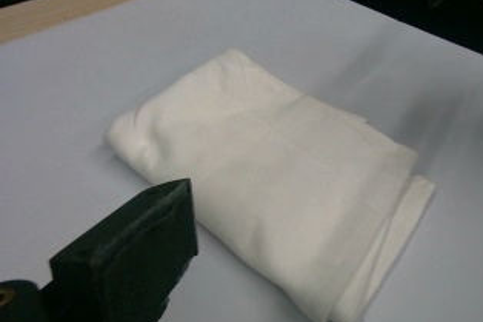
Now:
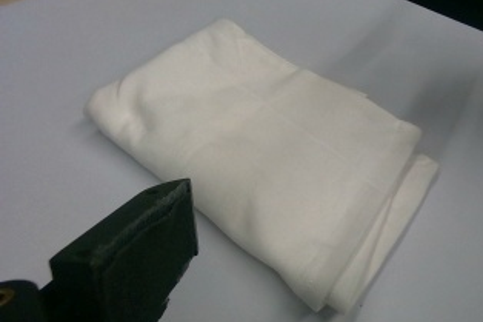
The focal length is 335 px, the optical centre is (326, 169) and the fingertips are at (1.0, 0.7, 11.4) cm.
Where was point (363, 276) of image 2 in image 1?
[364, 293]
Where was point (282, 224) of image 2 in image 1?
[288, 244]
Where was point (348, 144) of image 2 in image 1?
[349, 167]
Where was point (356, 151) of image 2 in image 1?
[356, 174]
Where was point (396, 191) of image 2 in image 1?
[394, 212]
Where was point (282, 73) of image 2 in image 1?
[286, 99]
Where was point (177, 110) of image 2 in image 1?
[190, 136]
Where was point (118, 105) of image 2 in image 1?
[135, 133]
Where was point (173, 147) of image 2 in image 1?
[186, 172]
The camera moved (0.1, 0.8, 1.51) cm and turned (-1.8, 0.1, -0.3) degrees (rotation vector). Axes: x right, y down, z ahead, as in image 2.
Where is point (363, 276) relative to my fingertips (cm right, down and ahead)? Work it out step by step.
In image 1: (364, 293)
Lens distortion: small
Corrected for the turn = (364, 293) rotated by (1.8, -0.1, 0.3) degrees = (362, 281)
Disparity in y = 281 − 276 = 5 px, too small to triangulate
Depth by eye ≈ 18.1 cm
Right of the camera = (x − centre x) × depth / focal length = (363 − 326) × 18.1 / 335 = 2.0 cm
Down from the camera = (y − centre y) × depth / focal length = (276 − 169) × 18.1 / 335 = 5.8 cm
From the fingertips = (right, down, depth) − fingertips = (2.0, 5.8, 18.1) − (1.0, 0.7, 11.4) = (1.0, 5.1, 6.7) cm
Is that point where the fingertips would close? no
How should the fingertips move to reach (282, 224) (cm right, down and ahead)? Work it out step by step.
In image 1: (288, 244)
Lens distortion: small
Corrected for the turn = (288, 244) rotated by (1.8, -0.1, 0.3) degrees = (287, 233)
Disparity in y = 233 − 224 = 9 px, too small to triangulate
Depth by eye ≈ 18.0 cm
Right of the camera = (x − centre x) × depth / focal length = (282 − 326) × 18.0 / 335 = -2.4 cm
Down from the camera = (y − centre y) × depth / focal length = (224 − 169) × 18.0 / 335 = 3.0 cm
From the fingertips = (right, down, depth) − fingertips = (-2.4, 3.0, 18.0) − (1.0, 0.7, 11.4) = (-3.4, 2.3, 6.6) cm
Is that point where the fingertips would close? no
